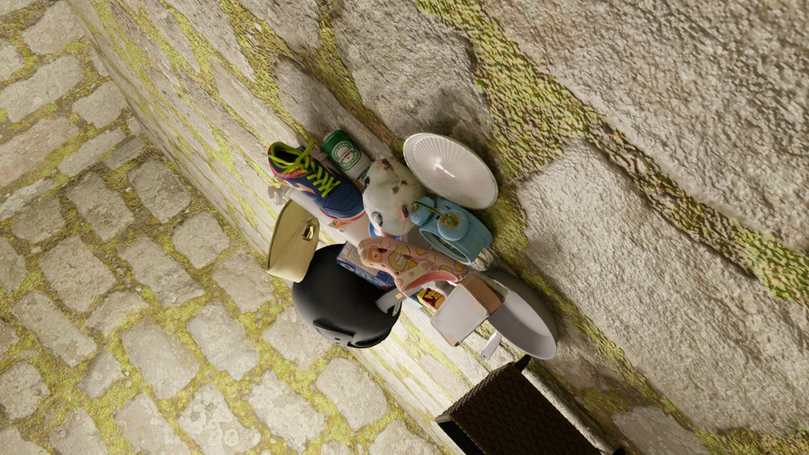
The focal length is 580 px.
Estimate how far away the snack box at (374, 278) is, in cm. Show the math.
Edges: (338, 253), (422, 306)
True span across the line of sight ~ 22.6 cm
Apparent span = sqrt((422 - 338)**2 + (306 - 253)**2) = 99 px
Depth = focal length * true span / apparent span = 580 * 22.6 / 99 = 132.4 cm
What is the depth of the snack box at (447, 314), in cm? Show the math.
Edges: (421, 299), (474, 299)
True span across the line of sight ~ 11.0 cm
Apparent span = 474 - 421 = 53 px
Depth = focal length * true span / apparent span = 580 * 11.0 / 53 = 120.4 cm
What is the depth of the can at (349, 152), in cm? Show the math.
Edges: (326, 134), (365, 175)
True span across the line of sight ~ 10.7 cm
Apparent span = sqrt((365 - 326)**2 + (175 - 134)**2) = 57 px
Depth = focal length * true span / apparent span = 580 * 10.7 / 57 = 108.9 cm
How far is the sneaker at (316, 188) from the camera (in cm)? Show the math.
Edges: (274, 142), (353, 220)
True span across the line of sight ~ 21.0 cm
Apparent span = sqrt((353 - 274)**2 + (220 - 142)**2) = 111 px
Depth = focal length * true span / apparent span = 580 * 21.0 / 111 = 109.7 cm
